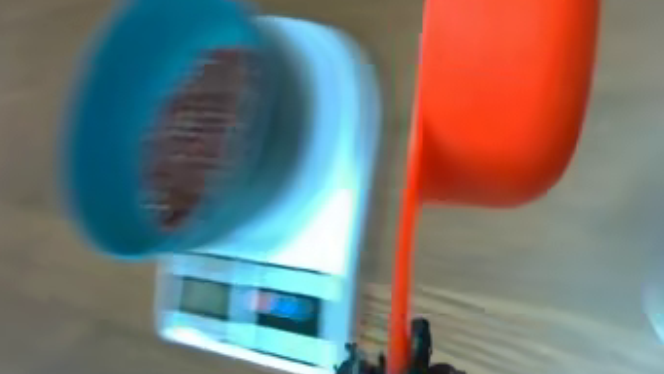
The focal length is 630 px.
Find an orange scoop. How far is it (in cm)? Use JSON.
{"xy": [511, 16], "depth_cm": 9.9}
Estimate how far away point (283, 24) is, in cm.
40.6
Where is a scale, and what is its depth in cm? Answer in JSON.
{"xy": [256, 295], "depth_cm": 39.5}
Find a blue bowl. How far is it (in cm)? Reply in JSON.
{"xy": [182, 18], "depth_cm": 40.6}
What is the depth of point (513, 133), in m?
0.102
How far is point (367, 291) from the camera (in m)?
0.378
